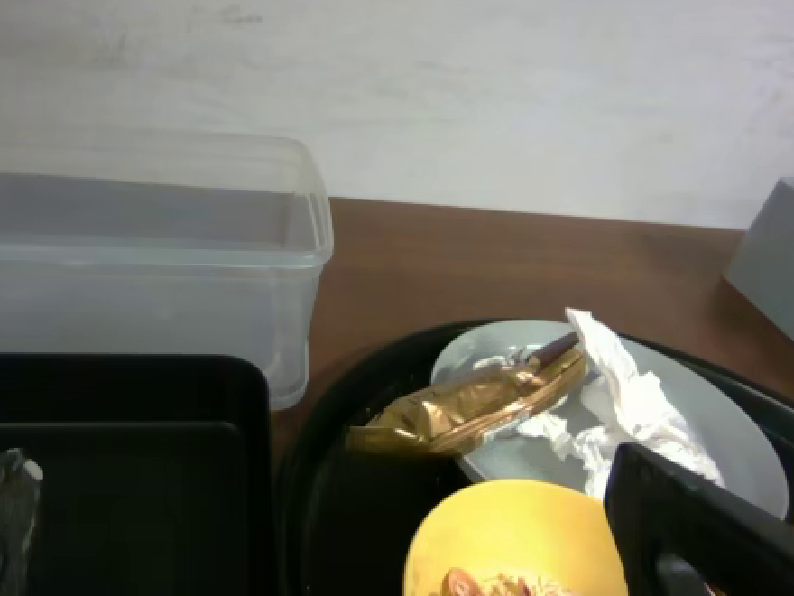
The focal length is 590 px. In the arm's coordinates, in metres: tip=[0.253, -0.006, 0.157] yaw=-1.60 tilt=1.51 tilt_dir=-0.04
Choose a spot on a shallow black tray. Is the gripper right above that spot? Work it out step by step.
Shallow black tray: pixel (356, 499)
Where the gripper would land: below the picture
Offset right in the picture ≈ 0.035 m
Offset up in the picture ≈ 0.136 m
Picture right, in the arm's axes = (cos(yaw), sin(yaw)) = (cos(-1.60), sin(-1.60)) = (-0.029, -1.000)
Picture up, in the arm's axes = (-sin(yaw), cos(yaw)) = (1.000, -0.029)
Move = offset right * picture right + offset up * picture up = 0.035 * (-0.029, -1.000) + 0.136 * (1.000, -0.029) = (0.135, -0.039) m
Target = tip + move = (0.253, -0.006) + (0.135, -0.039) = (0.388, -0.045) m
Length of the move = sqrt(0.135^2 + (-0.039)^2) = 0.141 m
Lined up (within 0.02 m)? 0.141 >= 0.02, so no
